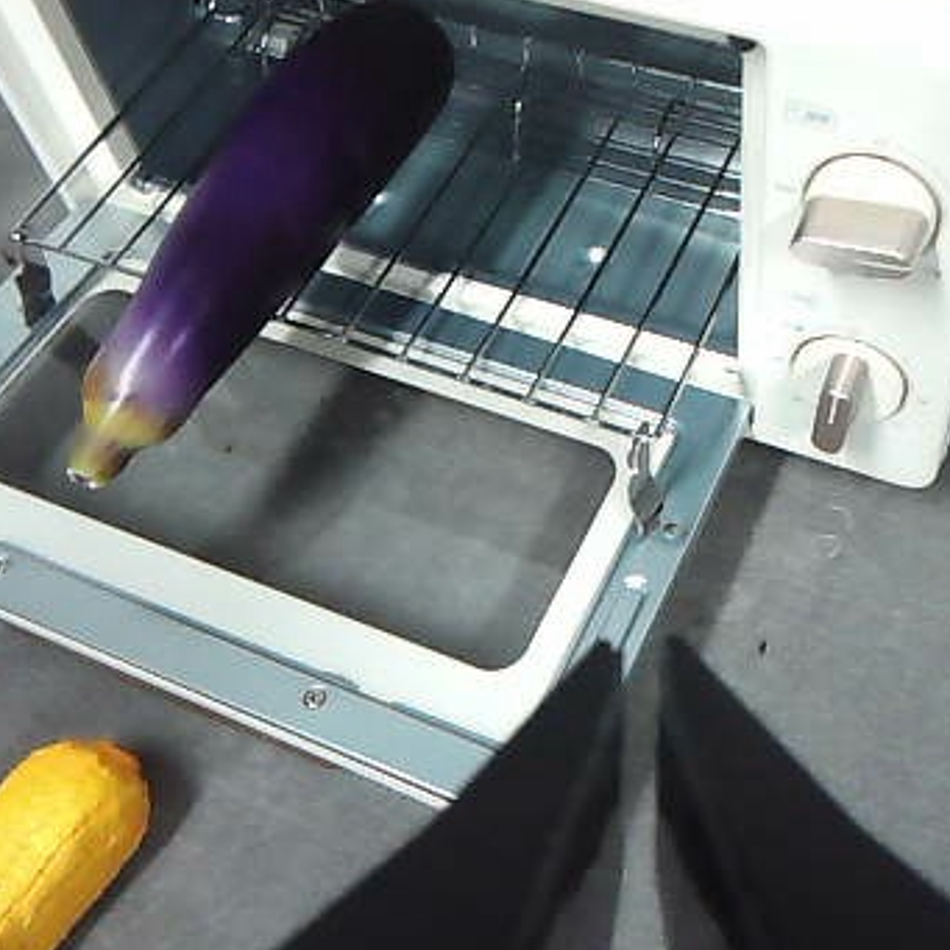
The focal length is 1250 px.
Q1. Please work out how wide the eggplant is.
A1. In reality, the eggplant is 1.9 inches wide.

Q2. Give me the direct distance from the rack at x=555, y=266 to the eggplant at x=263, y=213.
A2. The 3D distance between the rack and the eggplant comes to 5.0 inches.

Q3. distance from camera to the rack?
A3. The rack is at a depth of 20.0 inches.

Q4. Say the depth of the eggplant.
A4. In this image, the depth of the eggplant is roughly 16.8 inches.

